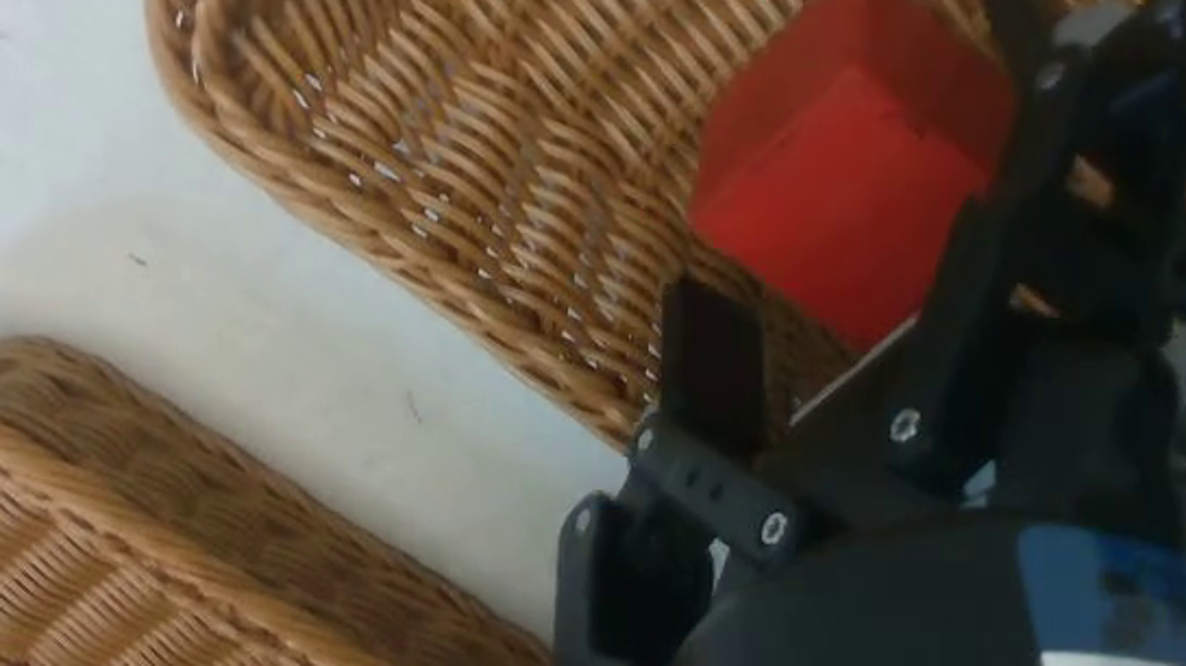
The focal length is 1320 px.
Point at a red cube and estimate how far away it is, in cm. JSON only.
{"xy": [849, 144], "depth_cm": 24.2}
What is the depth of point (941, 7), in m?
0.282
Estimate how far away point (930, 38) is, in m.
0.264
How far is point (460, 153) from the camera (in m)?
0.285
